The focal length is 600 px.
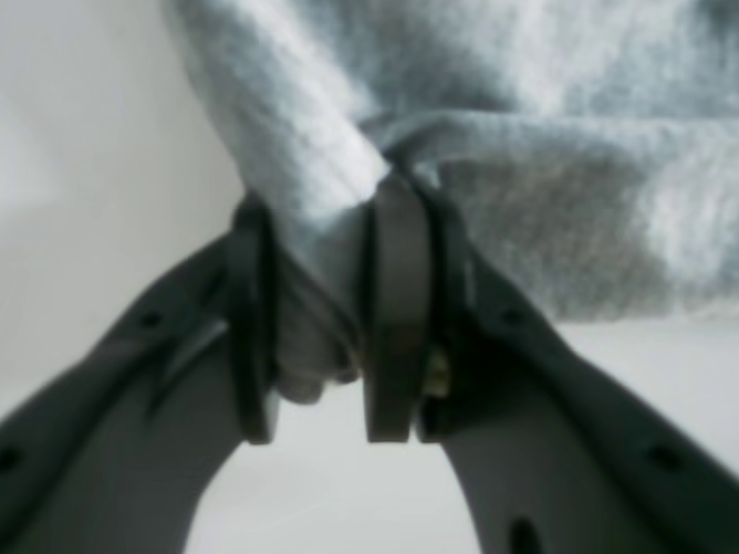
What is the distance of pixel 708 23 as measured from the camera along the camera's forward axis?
111 mm

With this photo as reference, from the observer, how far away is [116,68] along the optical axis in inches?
4.38

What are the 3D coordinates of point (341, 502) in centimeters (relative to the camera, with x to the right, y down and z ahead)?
(-0.6, 5.0, 13.4)

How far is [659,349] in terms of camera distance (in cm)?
12.1

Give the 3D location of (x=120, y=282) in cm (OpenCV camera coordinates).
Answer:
(-5.1, 0.1, 12.1)

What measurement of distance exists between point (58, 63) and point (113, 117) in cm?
1.4

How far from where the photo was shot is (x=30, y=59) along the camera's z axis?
4.37 inches

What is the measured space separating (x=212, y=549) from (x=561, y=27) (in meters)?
0.131

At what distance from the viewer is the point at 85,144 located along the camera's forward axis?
115 mm

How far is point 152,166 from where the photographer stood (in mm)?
115

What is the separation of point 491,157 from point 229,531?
0.324 ft

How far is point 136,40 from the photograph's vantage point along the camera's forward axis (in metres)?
0.110

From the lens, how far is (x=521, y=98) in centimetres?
11.0

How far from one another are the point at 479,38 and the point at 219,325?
0.223 ft

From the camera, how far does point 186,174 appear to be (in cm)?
11.6

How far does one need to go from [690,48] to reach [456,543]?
0.365 feet

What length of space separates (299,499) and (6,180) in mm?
91

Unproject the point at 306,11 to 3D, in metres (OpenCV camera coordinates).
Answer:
(-0.011, -0.047, 0.105)
